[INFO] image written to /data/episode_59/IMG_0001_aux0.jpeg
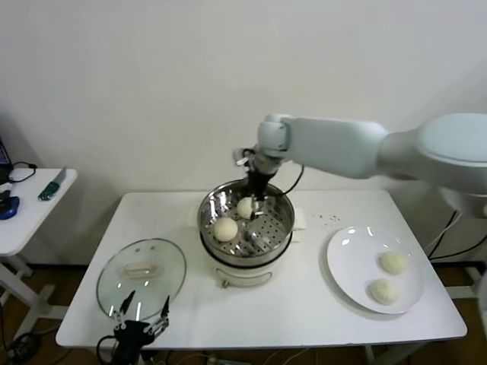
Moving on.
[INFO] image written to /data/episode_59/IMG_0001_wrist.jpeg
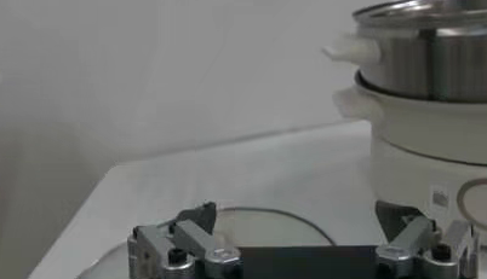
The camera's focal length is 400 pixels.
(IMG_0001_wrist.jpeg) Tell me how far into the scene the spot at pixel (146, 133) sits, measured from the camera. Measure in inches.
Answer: around 29.7 inches
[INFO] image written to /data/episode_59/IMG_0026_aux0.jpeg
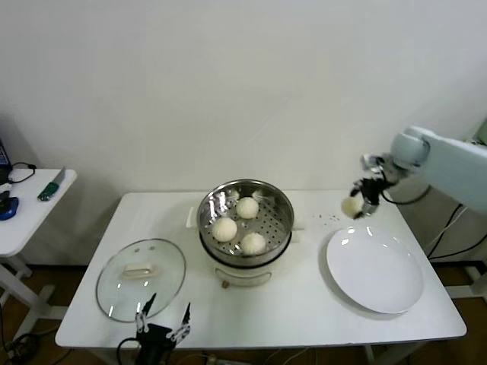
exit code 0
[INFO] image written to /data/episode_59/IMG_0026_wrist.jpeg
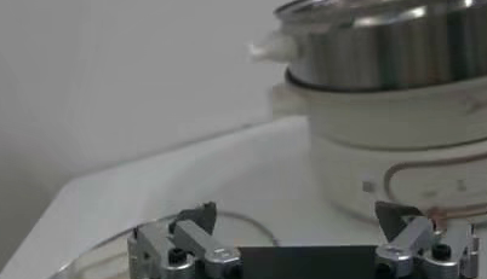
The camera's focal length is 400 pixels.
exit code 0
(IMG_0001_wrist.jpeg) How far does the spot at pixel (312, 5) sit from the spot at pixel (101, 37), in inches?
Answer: around 14.5 inches
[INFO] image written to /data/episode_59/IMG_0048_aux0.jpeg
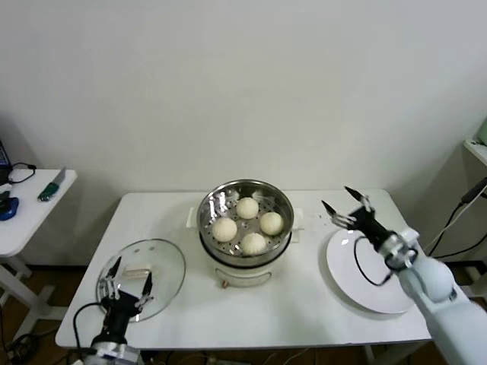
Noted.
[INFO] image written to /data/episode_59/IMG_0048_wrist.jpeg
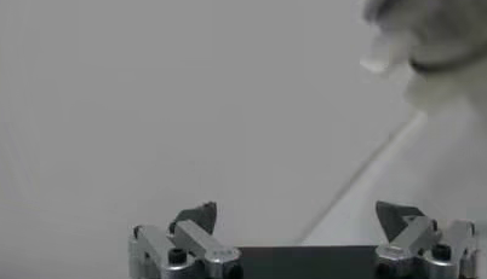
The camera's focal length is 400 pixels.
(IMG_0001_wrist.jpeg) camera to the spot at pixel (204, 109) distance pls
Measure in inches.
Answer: around 29.1 inches
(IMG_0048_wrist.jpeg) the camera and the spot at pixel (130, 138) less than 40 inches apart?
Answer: yes
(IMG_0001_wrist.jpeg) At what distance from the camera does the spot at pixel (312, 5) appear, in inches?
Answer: around 26.6 inches
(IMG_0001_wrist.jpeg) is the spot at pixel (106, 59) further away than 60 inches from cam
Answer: no
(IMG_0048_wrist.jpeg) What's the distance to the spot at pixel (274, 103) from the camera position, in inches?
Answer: around 26.9 inches
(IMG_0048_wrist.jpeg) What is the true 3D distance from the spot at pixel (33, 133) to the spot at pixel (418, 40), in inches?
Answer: around 25.3 inches
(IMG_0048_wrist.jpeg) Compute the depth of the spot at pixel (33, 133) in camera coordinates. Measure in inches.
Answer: around 28.0 inches
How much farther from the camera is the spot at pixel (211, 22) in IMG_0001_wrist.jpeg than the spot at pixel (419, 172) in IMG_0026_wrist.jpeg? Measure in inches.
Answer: 13.6 inches
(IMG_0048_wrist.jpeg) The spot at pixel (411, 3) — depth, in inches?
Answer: around 11.8 inches
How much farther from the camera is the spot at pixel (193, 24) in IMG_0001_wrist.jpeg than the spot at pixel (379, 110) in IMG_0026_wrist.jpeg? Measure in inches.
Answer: 13.9 inches
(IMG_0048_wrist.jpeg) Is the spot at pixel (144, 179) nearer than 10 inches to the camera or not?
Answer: no
